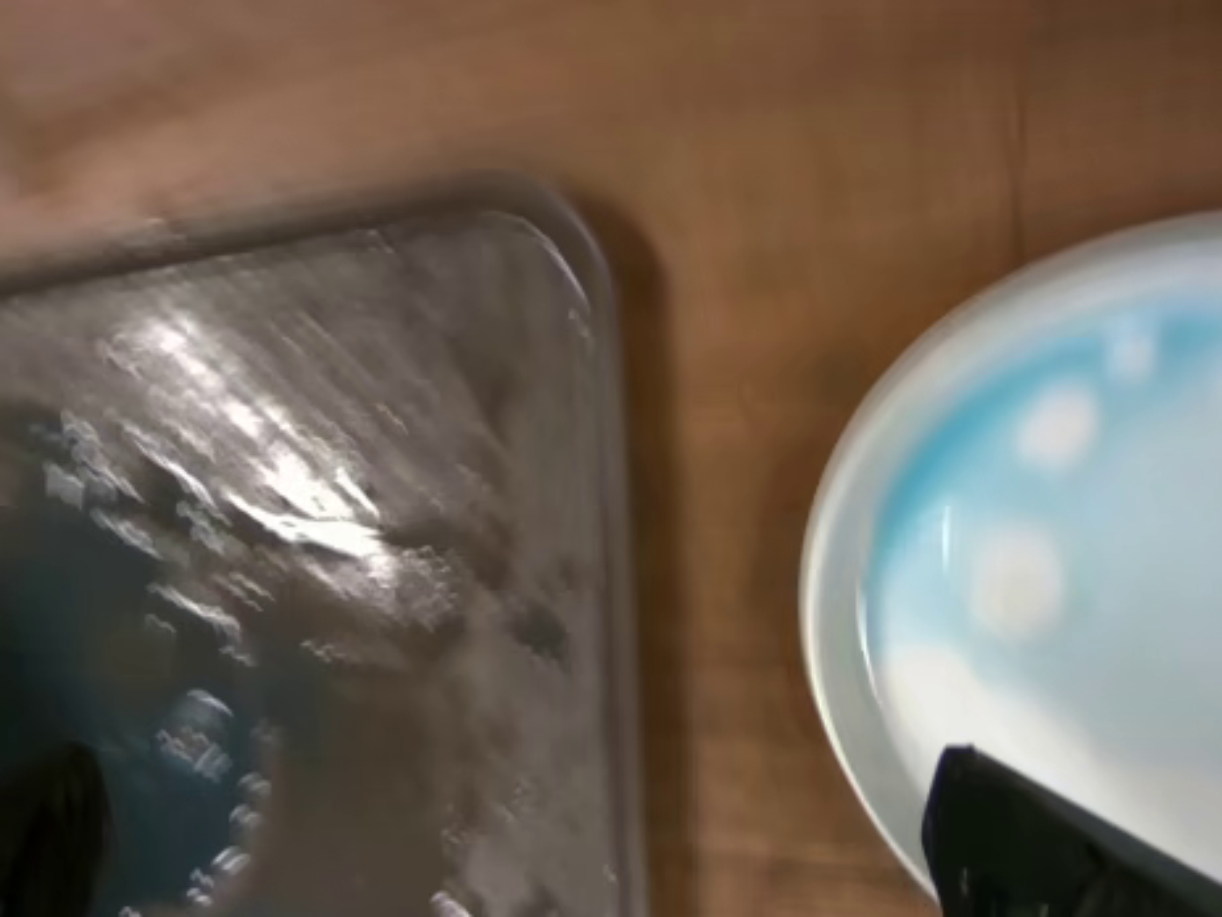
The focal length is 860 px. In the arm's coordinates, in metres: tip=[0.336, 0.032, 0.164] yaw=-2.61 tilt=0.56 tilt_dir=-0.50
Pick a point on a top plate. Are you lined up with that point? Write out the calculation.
Top plate: at (1131, 581)
Going straight down, the gripper lands at: (691, 612)
Offset right in the image ≈ 0.113 m
Offset up in the image ≈ 0.012 m
Image right, in the arm's axes = (cos(yaw), sin(yaw)) = (cos(-2.61), sin(-2.61)) = (-0.862, -0.507)
Image up, in the arm's axes = (-sin(yaw), cos(yaw)) = (0.507, -0.862)
Move = offset right × image right + offset up × image up = 0.113 × (-0.862, -0.507) + 0.012 × (0.507, -0.862) = (-0.091, -0.068) m
New position = tip + move = (0.336, 0.032) + (-0.091, -0.068) = (0.245, -0.036) m
Length of the move = √((-0.091)² + (-0.068)²) = 0.114 m
Lined up (within 0.02 m)? 0.114 ≥ 0.02, so no
